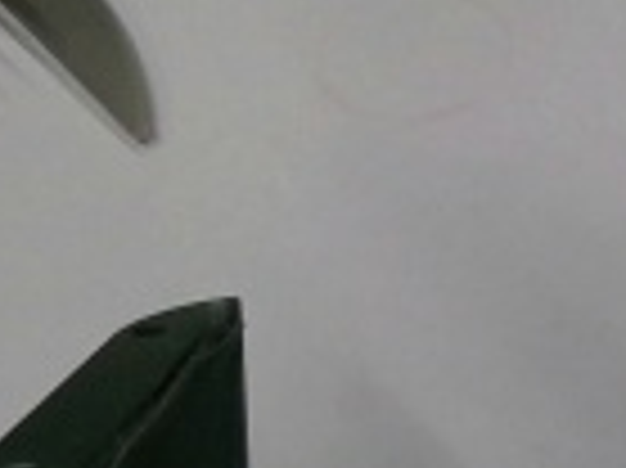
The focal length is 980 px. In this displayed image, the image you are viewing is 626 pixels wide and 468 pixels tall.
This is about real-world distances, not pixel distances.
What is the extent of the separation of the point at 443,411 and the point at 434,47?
0.270ft

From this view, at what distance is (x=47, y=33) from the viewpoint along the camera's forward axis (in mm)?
216

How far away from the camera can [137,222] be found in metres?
0.18

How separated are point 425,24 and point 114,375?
0.445 ft

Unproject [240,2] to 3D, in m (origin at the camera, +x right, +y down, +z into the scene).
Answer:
(-0.014, -0.049, 0.216)

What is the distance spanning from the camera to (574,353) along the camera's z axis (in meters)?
0.14

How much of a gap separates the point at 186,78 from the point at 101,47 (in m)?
0.02

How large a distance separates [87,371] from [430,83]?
0.393 ft

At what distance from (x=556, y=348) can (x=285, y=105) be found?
75 mm

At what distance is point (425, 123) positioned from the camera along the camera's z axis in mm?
181

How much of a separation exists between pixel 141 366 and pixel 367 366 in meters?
0.07

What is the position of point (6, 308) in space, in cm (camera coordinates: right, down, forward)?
(-4.9, 1.3, 17.2)

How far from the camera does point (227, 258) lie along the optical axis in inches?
6.68

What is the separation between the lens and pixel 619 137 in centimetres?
17.0

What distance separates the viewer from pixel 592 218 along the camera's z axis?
0.16 metres

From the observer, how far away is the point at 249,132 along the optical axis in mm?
188

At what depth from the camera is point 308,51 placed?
0.658 feet

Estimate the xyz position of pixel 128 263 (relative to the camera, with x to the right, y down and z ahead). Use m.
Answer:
(-0.030, 0.005, 0.173)
